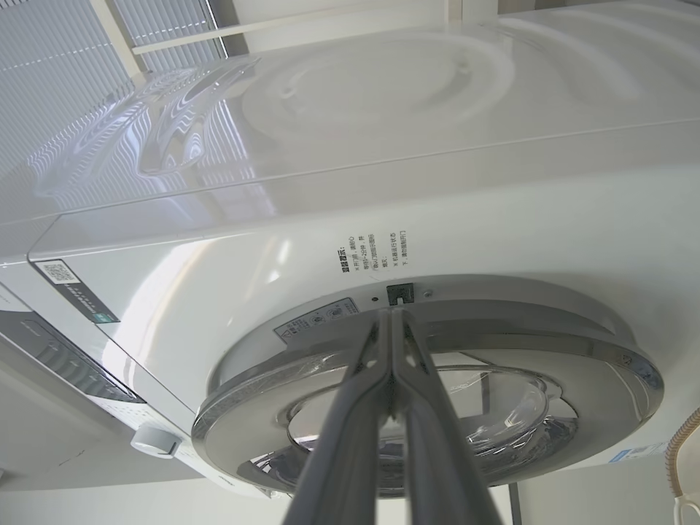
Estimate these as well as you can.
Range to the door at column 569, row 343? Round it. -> About 19 cm
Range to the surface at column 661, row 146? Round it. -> About 20 cm
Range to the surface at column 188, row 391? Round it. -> About 34 cm
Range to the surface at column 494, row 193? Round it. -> About 20 cm
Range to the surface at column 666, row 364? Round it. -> About 31 cm
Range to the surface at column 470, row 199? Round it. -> About 20 cm
